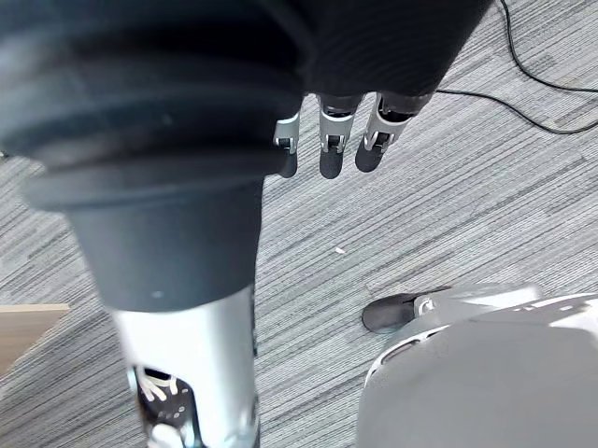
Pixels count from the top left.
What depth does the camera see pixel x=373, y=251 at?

roughly 0.611 meters

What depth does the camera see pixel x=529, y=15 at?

roughly 0.613 meters

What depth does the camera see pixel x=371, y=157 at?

roughly 0.177 meters

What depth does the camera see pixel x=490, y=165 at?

roughly 0.585 meters

